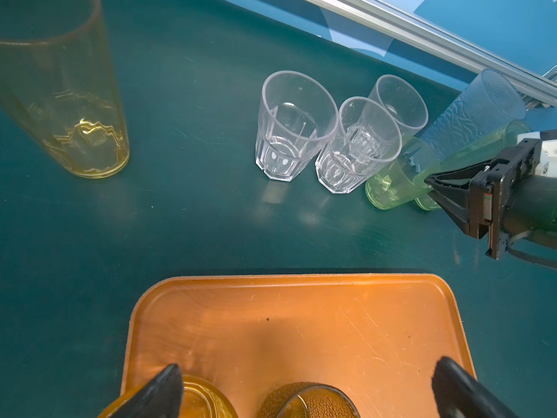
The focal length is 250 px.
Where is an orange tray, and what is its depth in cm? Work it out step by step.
Pixel: (360, 334)
Edges: (126, 351), (469, 351)
Size in the image = 469 - 126 = 343 px
Physical size: about 37.9 cm
Distance from the camera = focal length * physical size / size in the image = 250 * 37.9 / 343 = 27.6 cm
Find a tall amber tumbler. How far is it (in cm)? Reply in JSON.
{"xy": [22, 72], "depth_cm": 13.5}
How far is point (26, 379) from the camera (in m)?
0.179
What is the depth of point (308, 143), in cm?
25.1
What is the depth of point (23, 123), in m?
0.167
